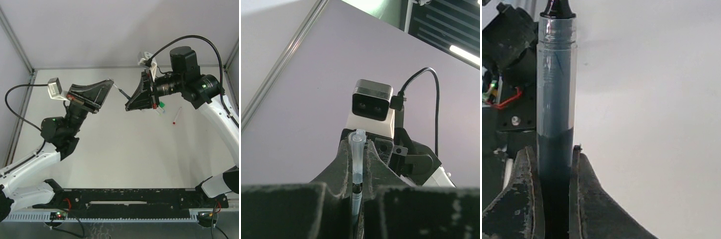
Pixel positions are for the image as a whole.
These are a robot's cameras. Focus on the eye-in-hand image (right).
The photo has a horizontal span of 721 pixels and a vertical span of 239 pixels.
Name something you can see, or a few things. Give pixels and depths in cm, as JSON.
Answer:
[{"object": "dark pen", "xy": [555, 73], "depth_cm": 10.0}]

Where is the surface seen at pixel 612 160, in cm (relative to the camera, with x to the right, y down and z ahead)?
(1.3, 5.6, 56.2)

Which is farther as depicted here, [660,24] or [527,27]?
[660,24]

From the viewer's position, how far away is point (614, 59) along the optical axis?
63.4 cm

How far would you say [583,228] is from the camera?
0.265ft

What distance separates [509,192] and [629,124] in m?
0.484

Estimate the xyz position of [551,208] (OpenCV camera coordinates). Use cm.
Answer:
(-1.1, 2.0, 9.2)

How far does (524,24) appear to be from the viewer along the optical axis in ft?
1.800

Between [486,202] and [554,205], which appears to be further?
[486,202]

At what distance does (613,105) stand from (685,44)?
14.0 centimetres

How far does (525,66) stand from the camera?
23.48 inches

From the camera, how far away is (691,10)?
2.103 feet

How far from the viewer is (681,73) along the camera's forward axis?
596mm

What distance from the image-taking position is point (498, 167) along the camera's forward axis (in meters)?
0.592

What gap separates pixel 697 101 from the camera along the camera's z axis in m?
0.572

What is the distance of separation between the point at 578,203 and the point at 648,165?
18.06 inches

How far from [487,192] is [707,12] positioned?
0.420 meters

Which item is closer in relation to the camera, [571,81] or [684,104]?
[571,81]
